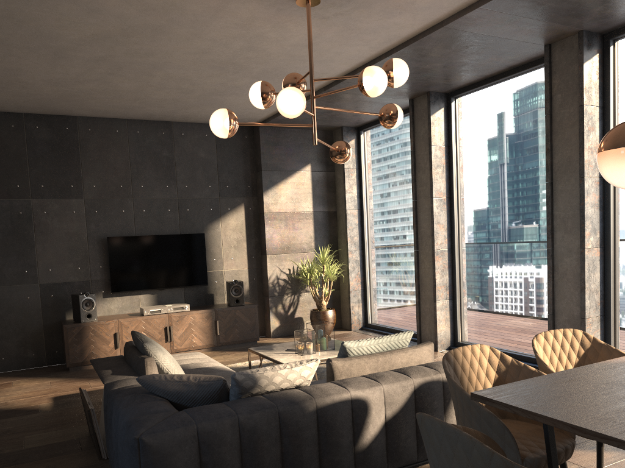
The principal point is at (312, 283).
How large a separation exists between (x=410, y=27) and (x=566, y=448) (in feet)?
11.3

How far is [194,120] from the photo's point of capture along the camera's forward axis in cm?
719

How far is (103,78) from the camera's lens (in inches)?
206

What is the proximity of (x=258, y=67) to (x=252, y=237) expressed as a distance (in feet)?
9.91

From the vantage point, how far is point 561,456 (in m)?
2.28

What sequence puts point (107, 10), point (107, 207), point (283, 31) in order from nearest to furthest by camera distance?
point (107, 10) → point (283, 31) → point (107, 207)

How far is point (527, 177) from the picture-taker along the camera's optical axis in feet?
17.7

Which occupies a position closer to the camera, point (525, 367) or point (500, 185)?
point (525, 367)

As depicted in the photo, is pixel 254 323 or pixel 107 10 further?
pixel 254 323

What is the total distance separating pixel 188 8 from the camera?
3.78 metres

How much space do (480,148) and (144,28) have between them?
3640mm

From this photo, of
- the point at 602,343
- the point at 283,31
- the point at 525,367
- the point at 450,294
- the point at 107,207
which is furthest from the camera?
the point at 107,207

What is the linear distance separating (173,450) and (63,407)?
9.66 ft

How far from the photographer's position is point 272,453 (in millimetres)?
2647

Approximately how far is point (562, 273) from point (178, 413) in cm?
370

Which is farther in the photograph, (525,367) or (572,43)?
(572,43)

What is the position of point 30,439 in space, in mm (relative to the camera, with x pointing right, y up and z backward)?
(-2122, -1175, -4061)

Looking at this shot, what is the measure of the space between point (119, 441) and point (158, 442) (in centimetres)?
38

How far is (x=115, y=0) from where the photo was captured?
360 centimetres

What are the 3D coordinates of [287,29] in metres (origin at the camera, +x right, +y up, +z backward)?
(-0.19, 2.00, -4.25)

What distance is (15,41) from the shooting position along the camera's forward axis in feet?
13.8

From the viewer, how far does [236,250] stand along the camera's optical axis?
25.2 feet

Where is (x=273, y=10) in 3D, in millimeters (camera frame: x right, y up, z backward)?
(-283, 1970, -3878)
